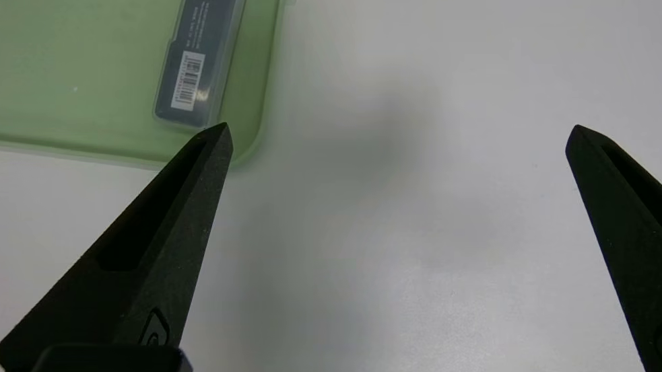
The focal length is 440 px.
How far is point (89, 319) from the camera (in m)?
0.063
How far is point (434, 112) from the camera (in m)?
0.267
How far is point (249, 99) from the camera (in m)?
0.266
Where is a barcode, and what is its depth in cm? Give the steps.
Location: (188, 81)
Edges: (181, 109), (193, 52)
Apparent size = √((193 − 181)² + (109 − 52)²) = 58 px
Actual size ≈ 3.4 cm
Depth = focal length × actual size / apparent size = 440 × 3.4 / 58 = 25.8 cm
